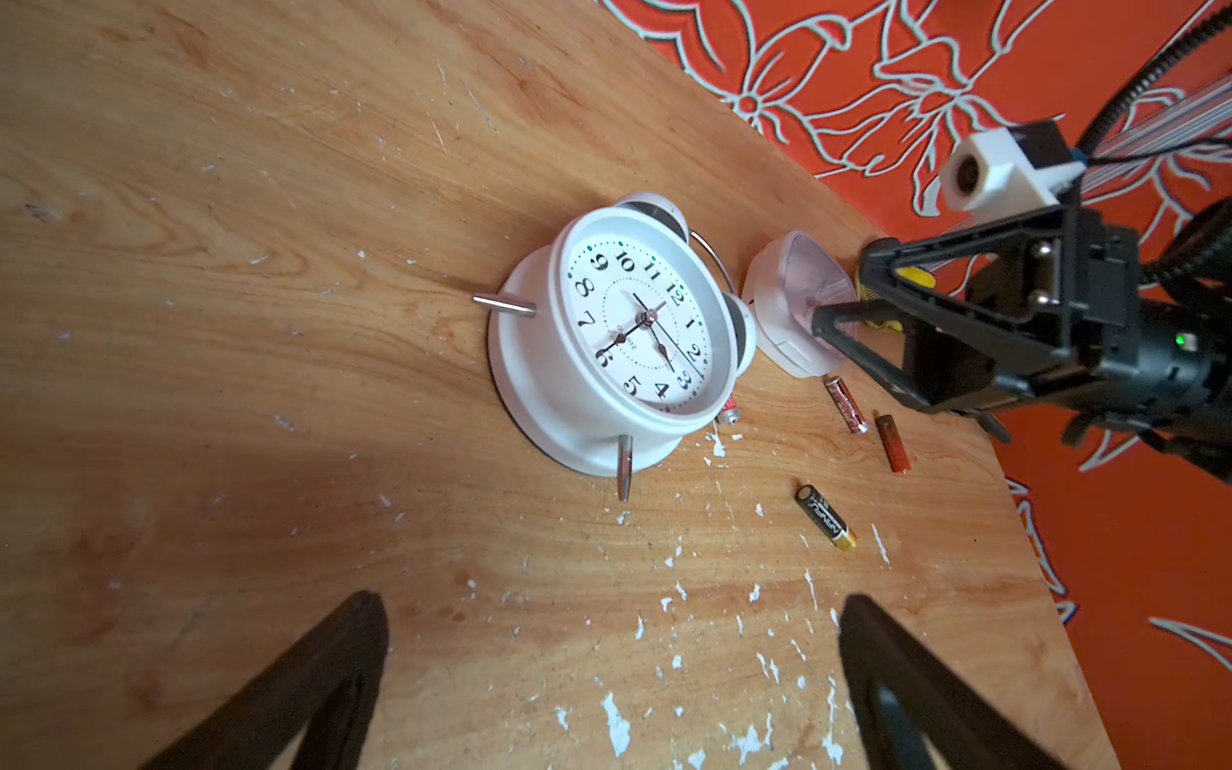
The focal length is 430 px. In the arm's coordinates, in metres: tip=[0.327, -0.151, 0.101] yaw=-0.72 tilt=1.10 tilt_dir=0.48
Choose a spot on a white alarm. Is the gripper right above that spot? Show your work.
White alarm: at (618, 357)
Spot straight below the gripper: (486, 623)
Gap right in the image ≈ 0.027 m
Gap up in the image ≈ 0.093 m
Image right, in the arm's axes = (cos(yaw), sin(yaw)) = (cos(-0.72), sin(-0.72)) = (0.752, -0.659)
Image up, in the arm's axes = (-sin(yaw), cos(yaw)) = (0.659, 0.752)
Move = gap right * image right + gap up * image up = 0.027 * (0.752, -0.659) + 0.093 * (0.659, 0.752) = (0.082, 0.052) m
New position = tip + move = (0.327, -0.151) + (0.082, 0.052) = (0.409, -0.099) m
Length of the move = sqrt(0.082^2 + 0.052^2) = 0.097 m
Lined up (within 0.02 m)? 0.097 >= 0.02, so no
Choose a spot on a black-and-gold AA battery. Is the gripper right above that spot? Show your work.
Black-and-gold AA battery: at (828, 520)
Spot straight below the gripper: (486, 623)
Gap right in the image ≈ 0.215 m
Gap up in the image ≈ 0.057 m
Image right, in the arm's axes = (cos(yaw), sin(yaw)) = (cos(-0.72), sin(-0.72)) = (0.752, -0.659)
Image up, in the arm's axes = (-sin(yaw), cos(yaw)) = (0.659, 0.752)
Move = gap right * image right + gap up * image up = 0.215 * (0.752, -0.659) + 0.057 * (0.659, 0.752) = (0.199, -0.099) m
New position = tip + move = (0.327, -0.151) + (0.199, -0.099) = (0.526, -0.250) m
Length of the move = sqrt(0.199^2 + (-0.099)^2) = 0.222 m
Lined up (within 0.02 m)? 0.222 >= 0.02, so no
